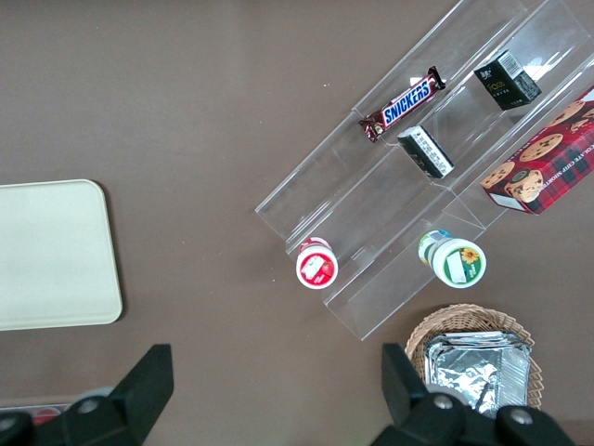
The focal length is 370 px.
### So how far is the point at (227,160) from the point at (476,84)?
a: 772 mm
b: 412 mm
b

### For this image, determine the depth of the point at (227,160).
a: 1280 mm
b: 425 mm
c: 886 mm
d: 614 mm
d

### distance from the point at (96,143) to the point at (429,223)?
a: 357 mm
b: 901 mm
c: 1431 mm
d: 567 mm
d

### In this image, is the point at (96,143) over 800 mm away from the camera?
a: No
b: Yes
a

